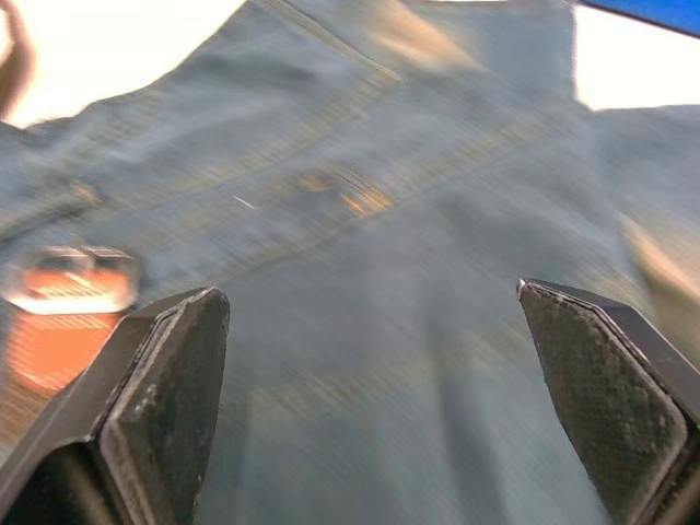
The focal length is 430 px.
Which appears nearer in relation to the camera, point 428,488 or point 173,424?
point 173,424

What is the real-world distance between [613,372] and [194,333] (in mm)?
70

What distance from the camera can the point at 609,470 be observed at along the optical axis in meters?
0.069

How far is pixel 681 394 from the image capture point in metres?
0.058

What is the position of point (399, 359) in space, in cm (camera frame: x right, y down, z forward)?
(2.1, 4.2, 17.8)

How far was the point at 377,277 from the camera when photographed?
200 millimetres

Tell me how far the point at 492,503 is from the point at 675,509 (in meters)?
0.098

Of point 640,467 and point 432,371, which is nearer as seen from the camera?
point 640,467

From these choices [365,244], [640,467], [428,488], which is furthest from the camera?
[365,244]

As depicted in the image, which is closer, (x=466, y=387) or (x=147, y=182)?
(x=466, y=387)

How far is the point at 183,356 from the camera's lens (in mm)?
69

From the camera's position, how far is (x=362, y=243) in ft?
0.694

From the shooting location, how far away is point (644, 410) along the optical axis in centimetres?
6.1

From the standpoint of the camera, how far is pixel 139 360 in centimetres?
6.4

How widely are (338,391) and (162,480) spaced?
0.115 m

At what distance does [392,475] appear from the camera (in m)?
0.151

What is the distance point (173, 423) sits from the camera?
6.5cm

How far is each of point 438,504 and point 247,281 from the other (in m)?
0.121

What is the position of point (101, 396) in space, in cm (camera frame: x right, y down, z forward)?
(-3.4, 1.9, 5.8)

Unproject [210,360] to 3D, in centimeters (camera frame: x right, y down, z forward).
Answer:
(-2.7, 2.0, 8.3)

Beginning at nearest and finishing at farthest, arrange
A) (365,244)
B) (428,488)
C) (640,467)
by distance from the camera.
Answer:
(640,467), (428,488), (365,244)

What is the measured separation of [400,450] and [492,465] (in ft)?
0.108

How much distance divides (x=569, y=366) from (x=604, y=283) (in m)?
0.128
